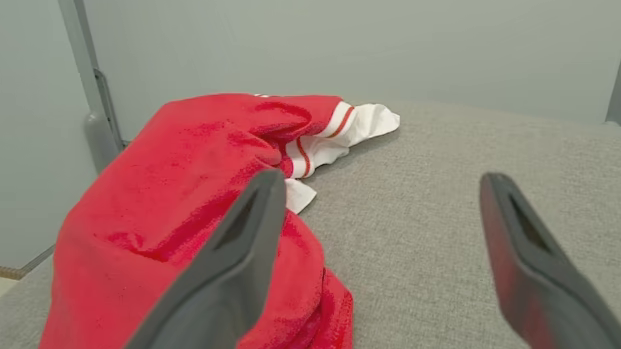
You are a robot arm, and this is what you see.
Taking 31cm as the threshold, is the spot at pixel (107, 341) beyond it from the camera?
No.
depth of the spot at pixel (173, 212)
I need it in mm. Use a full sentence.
Relative to the camera, the spot at pixel (173, 212) sits at a depth of 288mm.
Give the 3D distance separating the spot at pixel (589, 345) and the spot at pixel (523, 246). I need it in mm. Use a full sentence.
In the real scene, the spot at pixel (589, 345) and the spot at pixel (523, 246) are separated by 20mm, point to point.
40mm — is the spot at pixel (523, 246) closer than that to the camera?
No.
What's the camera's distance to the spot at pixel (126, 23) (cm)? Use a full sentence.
From the lens, the spot at pixel (126, 23) is about 98.4cm away.
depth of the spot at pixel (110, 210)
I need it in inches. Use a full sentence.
In camera coordinates, the spot at pixel (110, 210) has a depth of 11.8in.
